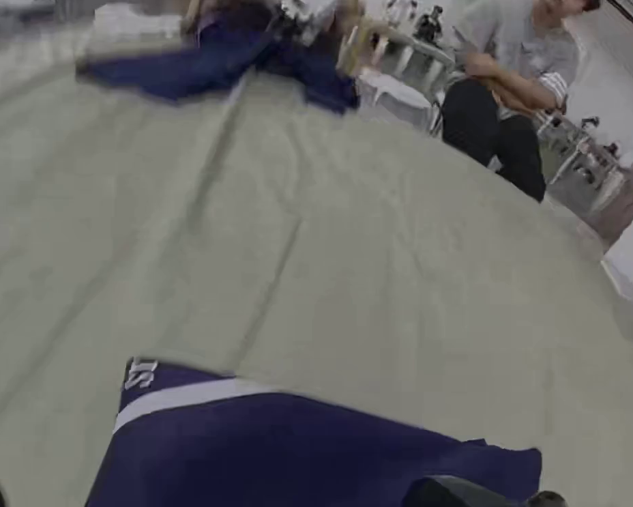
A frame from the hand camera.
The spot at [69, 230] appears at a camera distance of 11.9 inches.
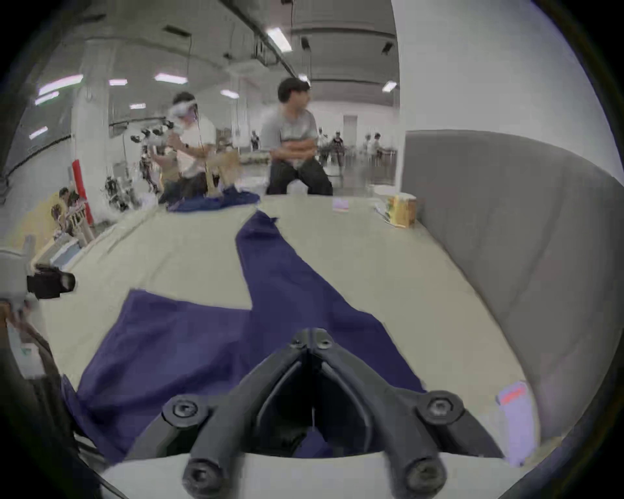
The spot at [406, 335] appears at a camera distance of 11.0 inches.
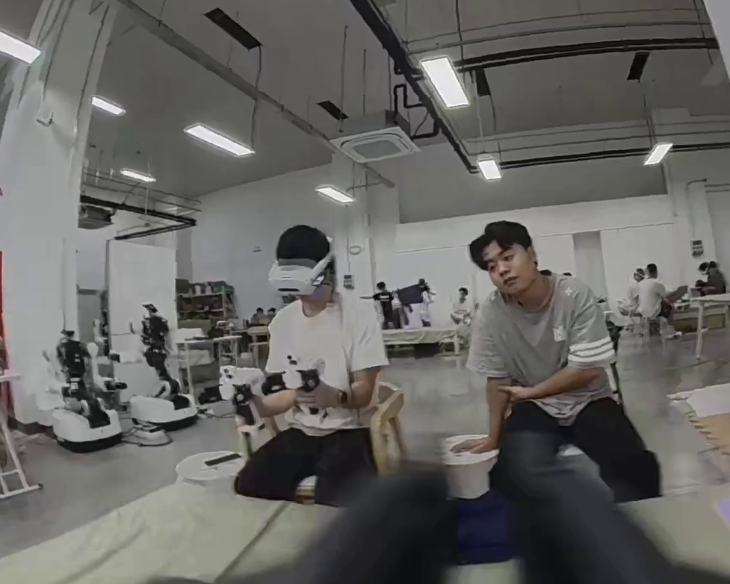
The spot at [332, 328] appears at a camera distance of 57.3 inches.
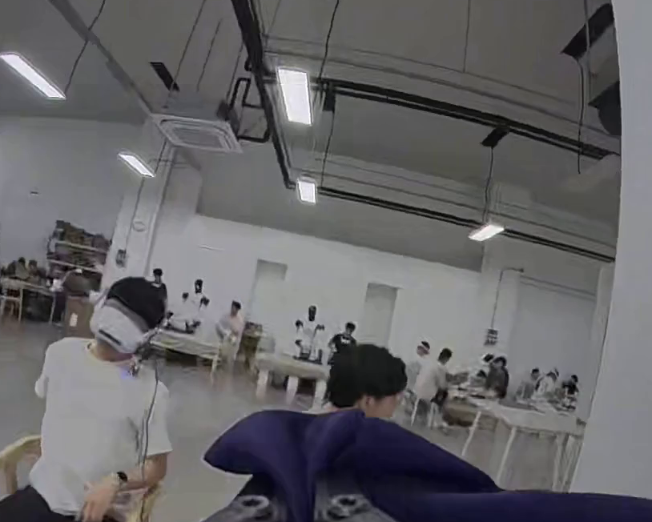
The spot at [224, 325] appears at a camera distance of 333.5 inches.
